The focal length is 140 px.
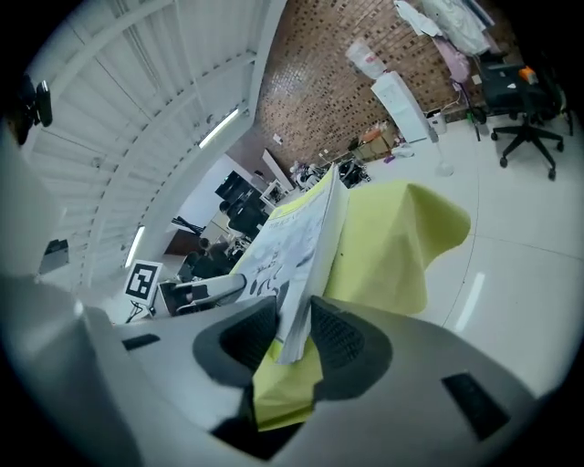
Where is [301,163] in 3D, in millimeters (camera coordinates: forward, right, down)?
(3741, 258, -1929)

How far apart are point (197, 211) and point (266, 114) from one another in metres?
5.14

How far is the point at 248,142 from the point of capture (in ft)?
14.77

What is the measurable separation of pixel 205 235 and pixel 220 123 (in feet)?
14.31

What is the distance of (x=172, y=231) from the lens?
12.803 feet

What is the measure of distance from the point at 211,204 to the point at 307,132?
18.092 feet

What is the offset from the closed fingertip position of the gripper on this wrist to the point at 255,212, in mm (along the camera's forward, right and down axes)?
(1831, -518, -322)

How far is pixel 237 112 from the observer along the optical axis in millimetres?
2388

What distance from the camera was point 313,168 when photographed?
295.5cm

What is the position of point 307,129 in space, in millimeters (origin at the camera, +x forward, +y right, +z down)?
(2553, 307, -2144)

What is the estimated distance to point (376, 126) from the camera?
1424mm

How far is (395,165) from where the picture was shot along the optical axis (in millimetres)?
1308

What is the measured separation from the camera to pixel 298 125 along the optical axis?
2574 millimetres

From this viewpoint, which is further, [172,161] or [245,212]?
[172,161]

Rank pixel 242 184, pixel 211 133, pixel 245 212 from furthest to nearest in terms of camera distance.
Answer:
pixel 242 184, pixel 211 133, pixel 245 212

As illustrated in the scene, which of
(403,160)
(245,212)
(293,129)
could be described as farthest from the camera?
(293,129)

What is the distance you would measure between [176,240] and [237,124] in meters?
4.63

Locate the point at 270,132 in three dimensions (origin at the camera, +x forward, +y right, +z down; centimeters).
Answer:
(335.1, -61.2, -272.7)

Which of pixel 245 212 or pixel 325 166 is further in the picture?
pixel 325 166

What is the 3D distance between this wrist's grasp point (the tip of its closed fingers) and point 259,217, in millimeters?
1964

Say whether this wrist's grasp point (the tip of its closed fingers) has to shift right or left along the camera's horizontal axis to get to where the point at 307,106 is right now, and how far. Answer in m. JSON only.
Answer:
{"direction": "right", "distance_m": 0.287}

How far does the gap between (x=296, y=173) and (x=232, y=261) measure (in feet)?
9.91

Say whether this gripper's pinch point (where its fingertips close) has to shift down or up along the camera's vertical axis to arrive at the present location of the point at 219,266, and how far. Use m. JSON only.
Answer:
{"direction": "down", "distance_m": 0.479}

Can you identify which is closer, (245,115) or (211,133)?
(211,133)

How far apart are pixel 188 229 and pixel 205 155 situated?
11.249ft

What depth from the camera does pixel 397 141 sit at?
1321 millimetres

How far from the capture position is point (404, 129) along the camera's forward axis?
3.632 feet
